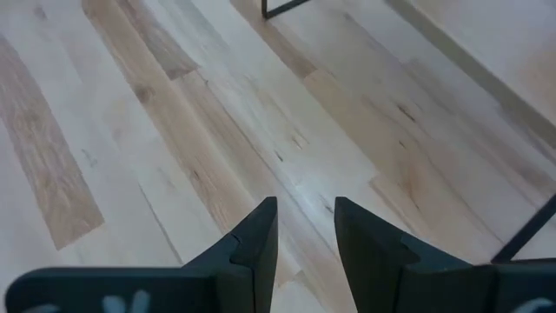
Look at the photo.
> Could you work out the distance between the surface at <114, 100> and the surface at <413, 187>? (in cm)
35.3 cm
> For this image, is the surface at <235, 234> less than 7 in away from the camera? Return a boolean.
true
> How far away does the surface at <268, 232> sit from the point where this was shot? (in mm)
76 mm
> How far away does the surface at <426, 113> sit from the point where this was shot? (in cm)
34.3 cm
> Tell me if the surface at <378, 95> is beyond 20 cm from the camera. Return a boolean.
true
